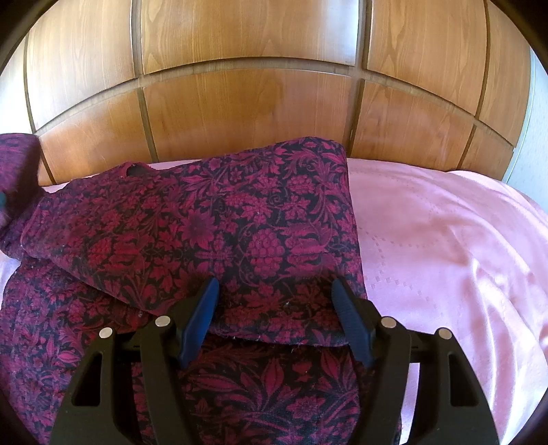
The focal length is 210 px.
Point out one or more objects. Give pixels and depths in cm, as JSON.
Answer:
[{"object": "wooden headboard", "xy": [247, 103], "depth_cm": 32.0}, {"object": "patterned garment", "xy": [192, 233], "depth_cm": 14.9}, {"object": "pink bedspread", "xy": [445, 246], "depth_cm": 17.1}]

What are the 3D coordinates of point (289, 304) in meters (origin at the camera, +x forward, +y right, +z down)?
(0.116, 0.009, 0.043)

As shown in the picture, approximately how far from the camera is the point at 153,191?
0.18 metres

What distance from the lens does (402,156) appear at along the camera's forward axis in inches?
16.01

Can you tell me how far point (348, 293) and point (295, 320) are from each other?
0.03m

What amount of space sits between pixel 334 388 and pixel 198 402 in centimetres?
7.6

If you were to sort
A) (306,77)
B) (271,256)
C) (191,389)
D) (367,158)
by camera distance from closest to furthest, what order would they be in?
1. (191,389)
2. (271,256)
3. (306,77)
4. (367,158)

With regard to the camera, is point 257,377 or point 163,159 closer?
point 257,377

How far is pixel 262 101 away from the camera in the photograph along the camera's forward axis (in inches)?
12.60

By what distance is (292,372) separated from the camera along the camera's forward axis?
0.323 ft

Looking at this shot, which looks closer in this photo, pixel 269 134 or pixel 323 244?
pixel 323 244

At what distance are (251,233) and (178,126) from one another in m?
0.31

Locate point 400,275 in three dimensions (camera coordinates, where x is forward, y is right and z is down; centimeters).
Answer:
(15.0, 10.5, 3.8)

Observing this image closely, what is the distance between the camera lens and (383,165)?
0.32 meters

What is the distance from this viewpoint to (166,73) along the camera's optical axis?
25.4 cm

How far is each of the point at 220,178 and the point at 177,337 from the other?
0.14 meters

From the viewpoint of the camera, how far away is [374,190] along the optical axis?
250 mm

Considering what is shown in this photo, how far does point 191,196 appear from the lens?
0.554ft
